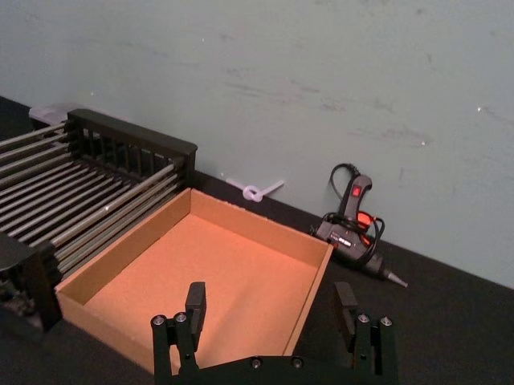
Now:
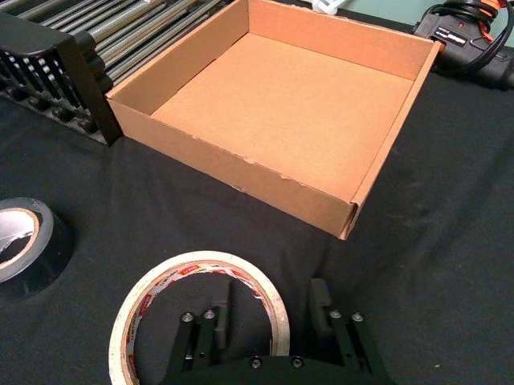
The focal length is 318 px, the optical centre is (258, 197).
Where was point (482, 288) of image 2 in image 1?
out of view
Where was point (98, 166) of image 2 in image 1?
[28, 354]
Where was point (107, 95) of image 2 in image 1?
[55, 288]
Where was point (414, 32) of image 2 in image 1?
[316, 233]
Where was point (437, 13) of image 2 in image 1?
[330, 220]
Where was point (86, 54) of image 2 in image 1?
[44, 258]
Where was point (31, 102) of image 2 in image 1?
out of view
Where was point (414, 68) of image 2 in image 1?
[317, 260]
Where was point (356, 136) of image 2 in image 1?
[271, 324]
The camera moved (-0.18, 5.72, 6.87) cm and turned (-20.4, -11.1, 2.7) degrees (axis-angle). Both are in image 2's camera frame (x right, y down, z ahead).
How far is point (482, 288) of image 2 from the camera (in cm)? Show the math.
Same point in image 1: out of view, so can't triangulate
Depth ≈ 18.1 cm
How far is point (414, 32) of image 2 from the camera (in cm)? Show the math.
Same point in image 1: (316, 233)
Lens distortion: small
Corrected for the turn = (316, 233) rotated by (20.4, 11.1, -2.7) degrees = (385, 112)
Disparity in y = 112 − 32 = 80 px
Pixels from centre = 112 − 197 = -85 px
Depth = (focal length × move down − pixels from centre × move ahead) ÷ disparity = (318 × 5.72 − (-85) × 6.87) ÷ 80 = (1818.96 − (-583.95)) ÷ 80 = 2402.91 ÷ 80 = 30.0 cm
